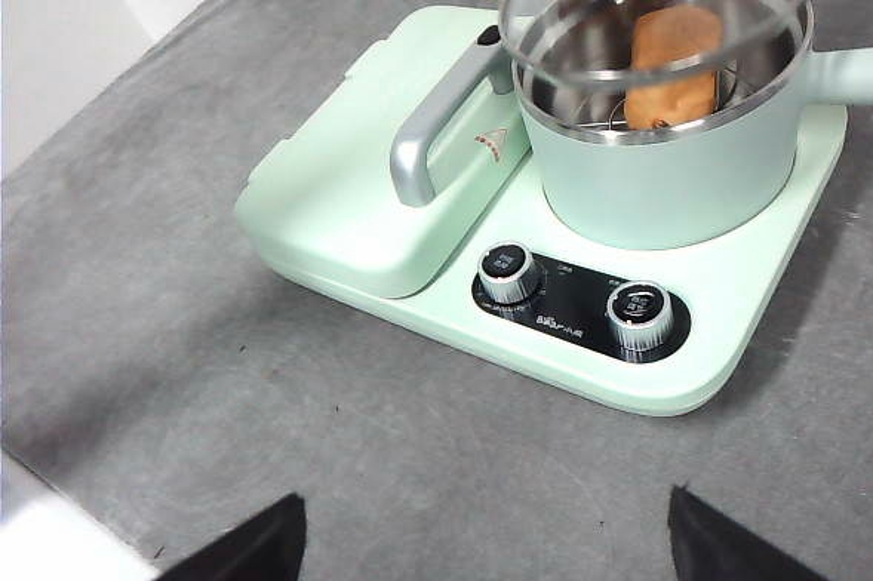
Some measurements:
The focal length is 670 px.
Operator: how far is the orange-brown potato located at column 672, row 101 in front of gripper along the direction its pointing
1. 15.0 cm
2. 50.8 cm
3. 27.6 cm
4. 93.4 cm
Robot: 3
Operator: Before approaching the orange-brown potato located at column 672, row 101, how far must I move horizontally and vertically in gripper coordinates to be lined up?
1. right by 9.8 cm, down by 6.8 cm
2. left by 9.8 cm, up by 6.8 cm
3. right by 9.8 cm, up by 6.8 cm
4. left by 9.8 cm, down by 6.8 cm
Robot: 3
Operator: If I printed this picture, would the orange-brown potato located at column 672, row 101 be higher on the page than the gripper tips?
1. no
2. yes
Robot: 2
